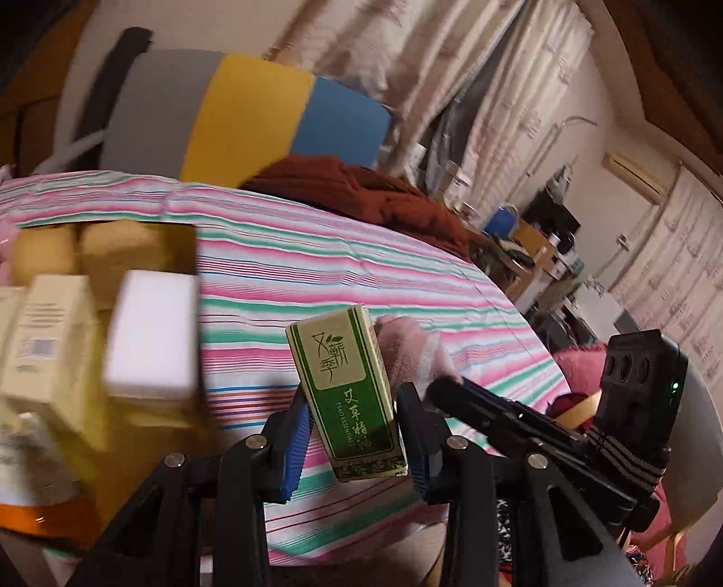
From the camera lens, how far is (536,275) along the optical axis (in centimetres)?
196.4

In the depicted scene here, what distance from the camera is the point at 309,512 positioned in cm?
15.5

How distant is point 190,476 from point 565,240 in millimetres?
2848

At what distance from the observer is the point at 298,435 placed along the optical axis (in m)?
0.089

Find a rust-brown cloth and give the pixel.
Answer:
(362, 190)

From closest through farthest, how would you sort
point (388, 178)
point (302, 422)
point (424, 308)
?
point (302, 422) → point (424, 308) → point (388, 178)

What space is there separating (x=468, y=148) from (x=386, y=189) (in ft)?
3.062

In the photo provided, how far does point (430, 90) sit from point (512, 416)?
133.8cm

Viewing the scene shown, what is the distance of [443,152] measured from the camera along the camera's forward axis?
1.298 metres

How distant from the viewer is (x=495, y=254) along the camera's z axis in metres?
1.762

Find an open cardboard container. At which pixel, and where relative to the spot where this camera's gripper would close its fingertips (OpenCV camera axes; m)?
[182,252], offset (-0.161, -0.093, 0.088)

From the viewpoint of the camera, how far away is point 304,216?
19.75 inches

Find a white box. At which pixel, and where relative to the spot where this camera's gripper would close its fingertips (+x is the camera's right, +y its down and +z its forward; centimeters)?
(154, 334), offset (-12.8, -2.2, 1.3)

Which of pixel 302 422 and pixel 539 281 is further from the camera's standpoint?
pixel 539 281

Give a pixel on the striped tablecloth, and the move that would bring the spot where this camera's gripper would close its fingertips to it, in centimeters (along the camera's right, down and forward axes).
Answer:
(316, 280), offset (-5.1, -8.1, 23.7)

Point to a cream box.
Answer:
(50,334)

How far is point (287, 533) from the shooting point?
0.458 feet

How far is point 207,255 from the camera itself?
11.72 inches

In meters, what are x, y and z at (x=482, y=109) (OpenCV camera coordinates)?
(0.686, -1.107, 1.069)

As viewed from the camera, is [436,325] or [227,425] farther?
[436,325]

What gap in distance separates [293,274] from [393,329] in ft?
0.747

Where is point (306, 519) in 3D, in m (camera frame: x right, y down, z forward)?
(-0.033, 0.140, 0.150)

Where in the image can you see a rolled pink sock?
(409, 348)
